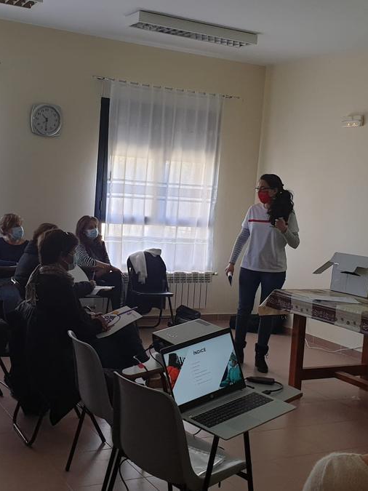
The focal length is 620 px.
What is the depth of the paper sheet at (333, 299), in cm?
434.0
